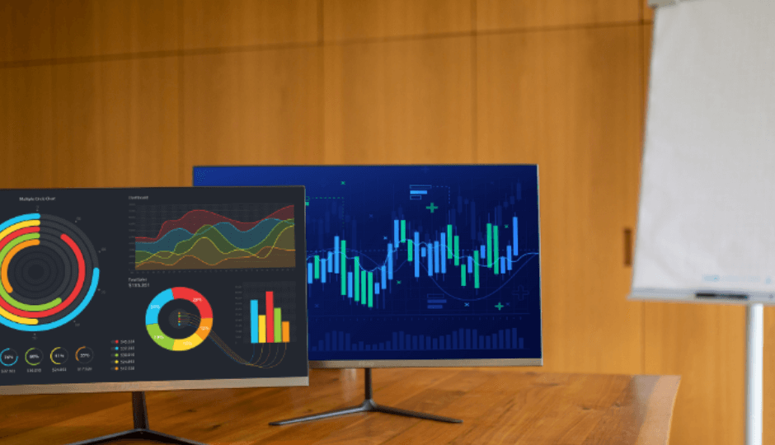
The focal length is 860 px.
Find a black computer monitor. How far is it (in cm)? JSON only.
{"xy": [416, 261], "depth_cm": 132.3}
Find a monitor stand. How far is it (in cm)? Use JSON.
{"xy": [366, 409], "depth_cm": 133.9}
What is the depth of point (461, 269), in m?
1.320
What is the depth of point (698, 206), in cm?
156.4
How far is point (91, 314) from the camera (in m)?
1.162
